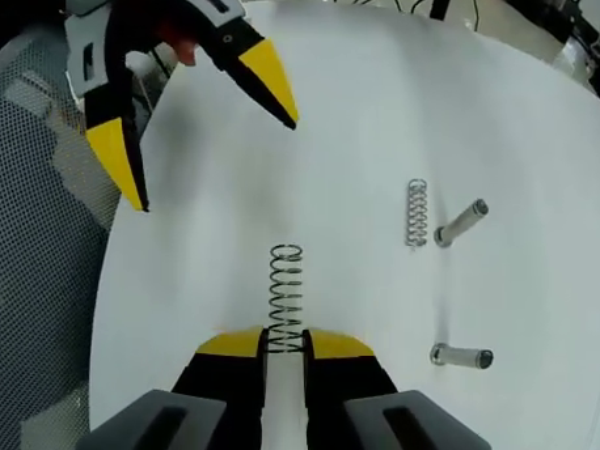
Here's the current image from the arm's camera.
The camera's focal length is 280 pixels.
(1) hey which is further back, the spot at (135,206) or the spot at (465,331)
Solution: spot at (465,331)
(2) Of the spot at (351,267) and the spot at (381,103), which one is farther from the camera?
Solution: spot at (381,103)
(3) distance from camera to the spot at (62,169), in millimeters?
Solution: 173
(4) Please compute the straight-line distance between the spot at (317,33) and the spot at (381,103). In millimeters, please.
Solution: 146
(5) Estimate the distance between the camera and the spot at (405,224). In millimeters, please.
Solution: 203
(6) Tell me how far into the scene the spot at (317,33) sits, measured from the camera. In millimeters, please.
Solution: 294
